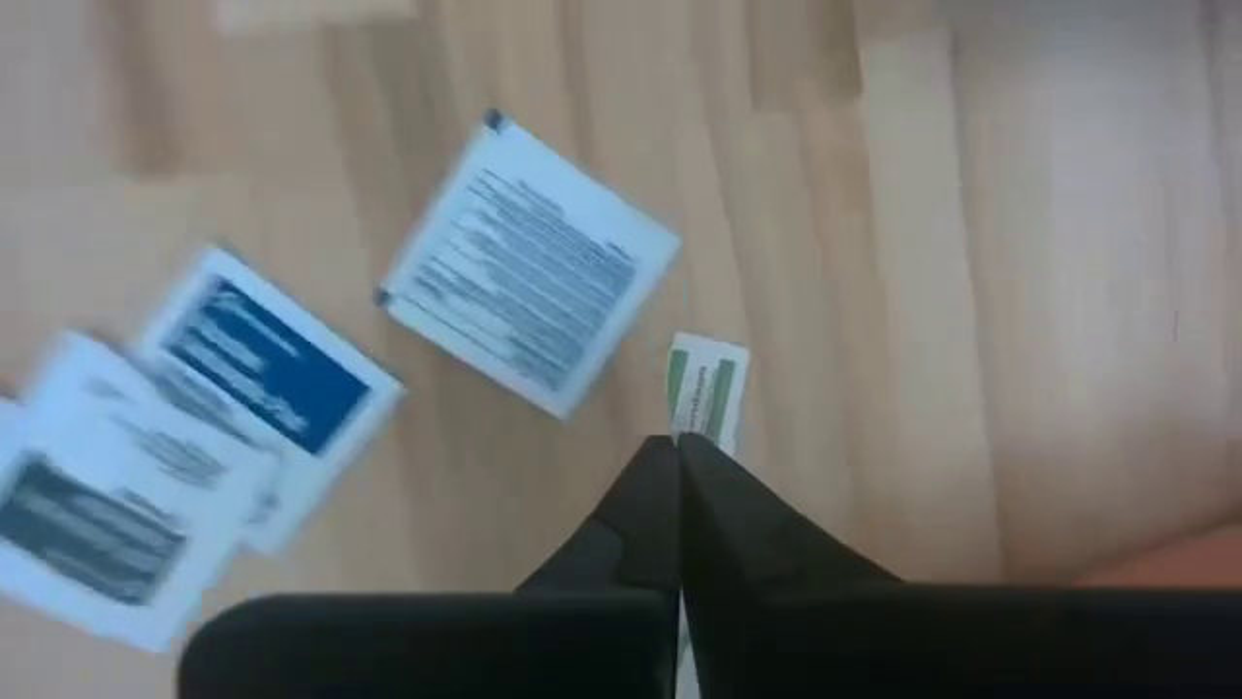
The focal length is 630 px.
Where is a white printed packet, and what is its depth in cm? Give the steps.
Pixel: (532, 263)
Endpoints: (432, 206), (625, 329)
Apparent size = sqrt((625 - 432)**2 + (329 - 206)**2) = 229 px
Actual size ~ 5.0 cm
Depth = focal length * actual size / apparent size = 630 * 5.0 / 229 = 13.8 cm
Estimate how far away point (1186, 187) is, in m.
0.156
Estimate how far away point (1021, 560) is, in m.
0.162
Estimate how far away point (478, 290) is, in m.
0.138
